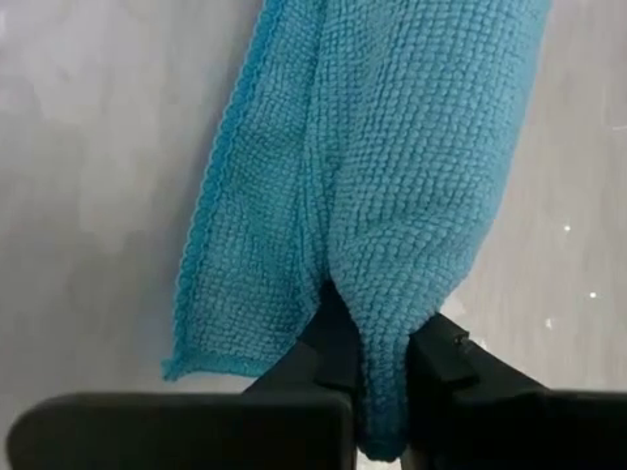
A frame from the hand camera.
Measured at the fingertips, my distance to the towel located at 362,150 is 43mm.
